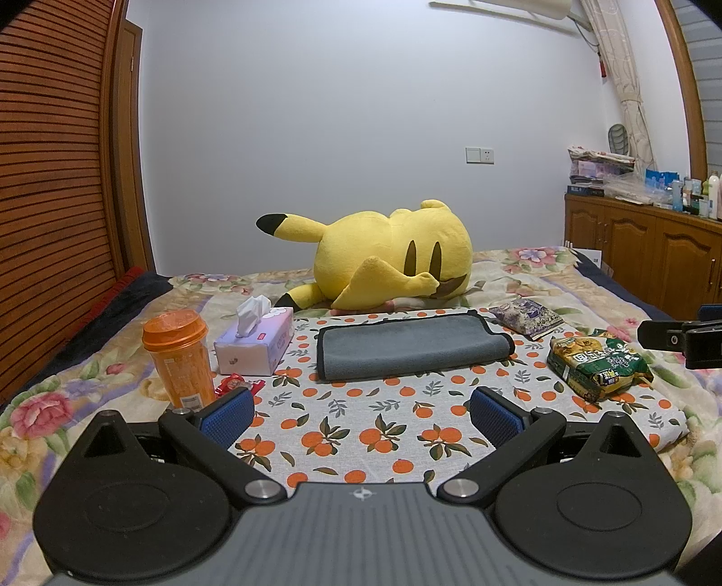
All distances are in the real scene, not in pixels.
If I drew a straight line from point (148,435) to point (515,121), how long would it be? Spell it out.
Two hundred nine centimetres

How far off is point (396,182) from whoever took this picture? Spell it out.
One hundred sixty-nine centimetres

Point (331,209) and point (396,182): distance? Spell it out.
Thirty-eight centimetres

